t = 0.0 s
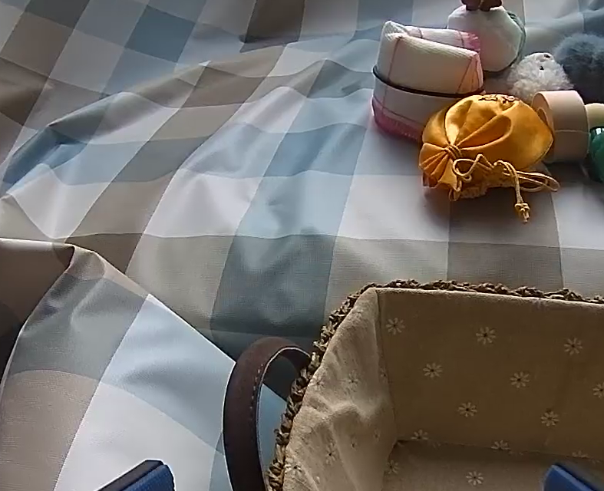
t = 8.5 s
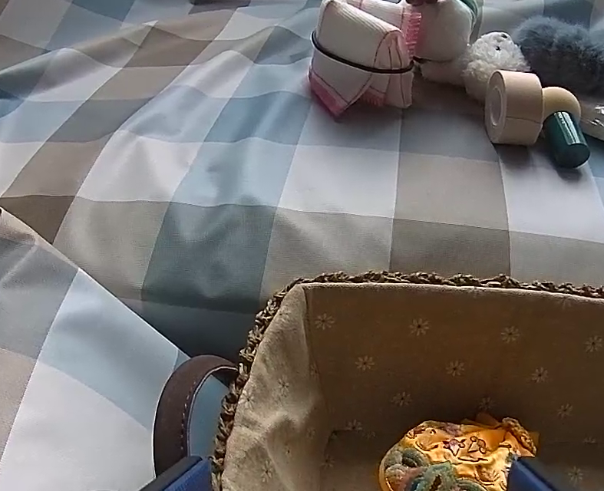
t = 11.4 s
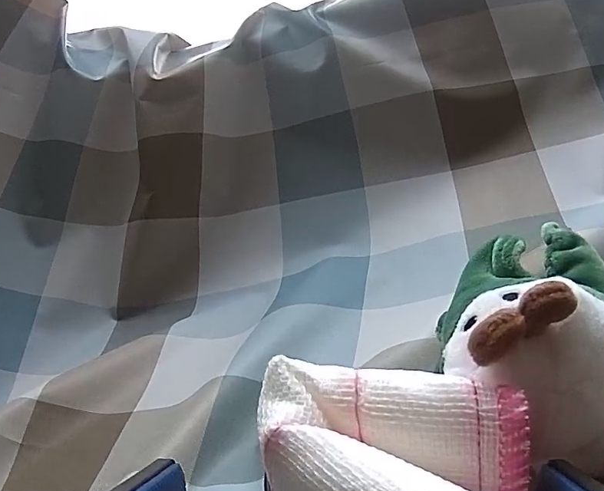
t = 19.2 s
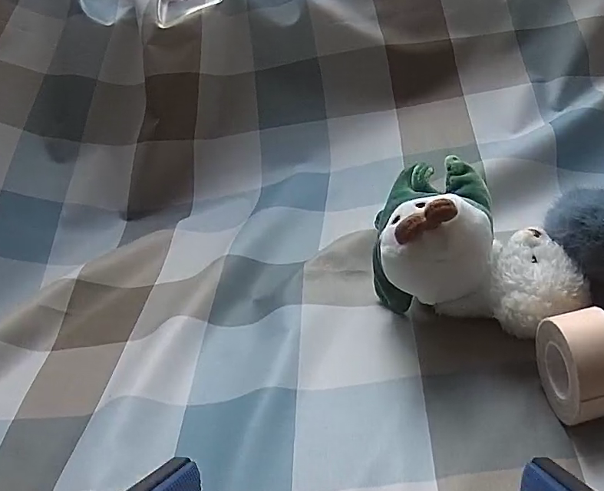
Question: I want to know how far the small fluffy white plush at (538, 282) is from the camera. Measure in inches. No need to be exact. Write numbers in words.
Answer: Ten inches

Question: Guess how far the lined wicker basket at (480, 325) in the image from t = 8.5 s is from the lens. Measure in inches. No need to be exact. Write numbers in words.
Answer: Ten inches

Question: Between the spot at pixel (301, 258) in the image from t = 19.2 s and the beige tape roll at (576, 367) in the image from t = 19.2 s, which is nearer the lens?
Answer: The beige tape roll at (576, 367) in the image from t = 19.2 s

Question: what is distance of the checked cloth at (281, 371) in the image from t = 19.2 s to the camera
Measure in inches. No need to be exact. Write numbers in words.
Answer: Eleven inches

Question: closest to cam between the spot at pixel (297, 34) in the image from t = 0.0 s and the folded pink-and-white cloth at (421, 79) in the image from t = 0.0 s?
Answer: The folded pink-and-white cloth at (421, 79) in the image from t = 0.0 s

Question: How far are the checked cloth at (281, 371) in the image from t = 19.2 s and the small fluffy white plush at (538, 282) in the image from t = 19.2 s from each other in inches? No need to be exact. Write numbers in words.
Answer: Five inches

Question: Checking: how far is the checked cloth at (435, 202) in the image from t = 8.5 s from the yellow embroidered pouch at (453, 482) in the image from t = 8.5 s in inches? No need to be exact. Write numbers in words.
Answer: Six inches

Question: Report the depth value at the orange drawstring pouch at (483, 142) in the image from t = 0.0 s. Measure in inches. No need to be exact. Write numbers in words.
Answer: Thirteen inches

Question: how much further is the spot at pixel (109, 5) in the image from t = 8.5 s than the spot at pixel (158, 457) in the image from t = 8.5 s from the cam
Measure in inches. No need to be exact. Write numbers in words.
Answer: Fifteen inches

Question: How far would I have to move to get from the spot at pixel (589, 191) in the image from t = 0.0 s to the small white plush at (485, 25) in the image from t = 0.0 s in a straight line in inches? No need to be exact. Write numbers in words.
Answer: Six inches

